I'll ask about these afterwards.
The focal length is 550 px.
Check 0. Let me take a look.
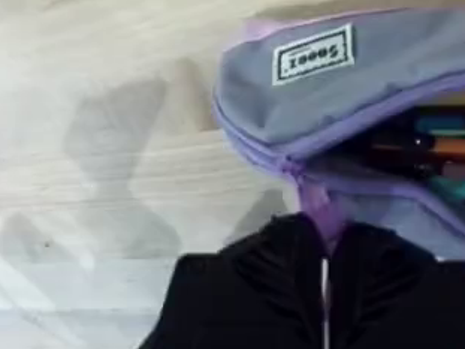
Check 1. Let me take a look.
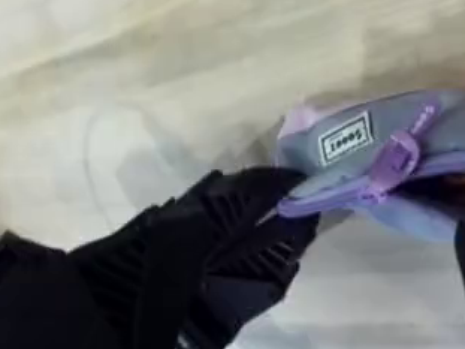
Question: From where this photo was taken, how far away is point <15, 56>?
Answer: 54.7 cm

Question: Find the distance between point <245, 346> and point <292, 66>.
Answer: 28.7 cm

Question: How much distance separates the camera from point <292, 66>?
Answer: 38.9 cm

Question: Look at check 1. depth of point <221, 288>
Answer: 33.3 cm

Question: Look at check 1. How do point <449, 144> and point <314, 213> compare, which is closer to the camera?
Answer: point <449, 144>

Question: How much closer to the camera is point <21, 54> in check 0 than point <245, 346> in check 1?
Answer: 14.4 cm

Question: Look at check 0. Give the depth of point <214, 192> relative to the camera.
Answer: 37.4 cm

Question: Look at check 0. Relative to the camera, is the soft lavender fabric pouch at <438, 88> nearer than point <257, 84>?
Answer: yes

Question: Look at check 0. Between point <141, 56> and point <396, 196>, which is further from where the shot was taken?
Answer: point <141, 56>

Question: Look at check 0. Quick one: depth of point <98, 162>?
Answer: 40.7 cm

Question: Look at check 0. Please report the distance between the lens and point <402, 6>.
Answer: 26.7 cm

